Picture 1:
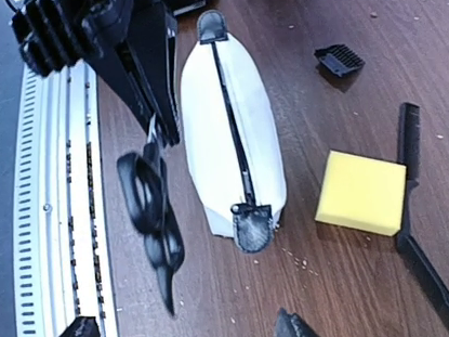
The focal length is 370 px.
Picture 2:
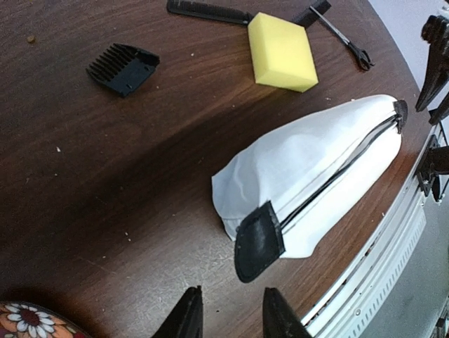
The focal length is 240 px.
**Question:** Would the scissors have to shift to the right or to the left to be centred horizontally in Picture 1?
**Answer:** right

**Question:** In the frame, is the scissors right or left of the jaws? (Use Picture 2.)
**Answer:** right

